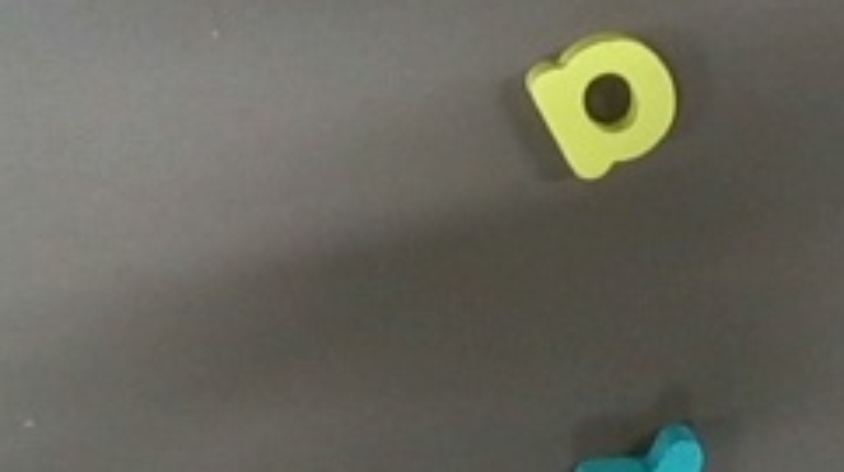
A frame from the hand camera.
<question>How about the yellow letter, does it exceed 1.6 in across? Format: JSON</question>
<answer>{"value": false}</answer>
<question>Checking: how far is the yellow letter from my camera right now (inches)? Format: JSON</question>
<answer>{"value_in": 10.4}</answer>
